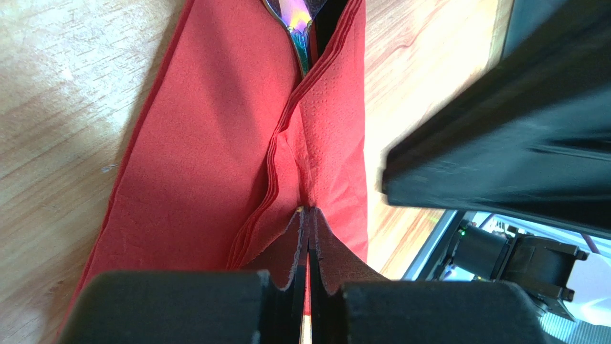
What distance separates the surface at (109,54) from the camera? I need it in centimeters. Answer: 7.4 cm from the camera.
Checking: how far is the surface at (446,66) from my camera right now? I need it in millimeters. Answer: Around 235 mm.
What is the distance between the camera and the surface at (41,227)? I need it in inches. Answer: Roughly 2.9 in.
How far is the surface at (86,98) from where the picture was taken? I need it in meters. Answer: 0.073 m or so.
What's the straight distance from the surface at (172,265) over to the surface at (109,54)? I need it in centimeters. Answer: About 6.6 cm.
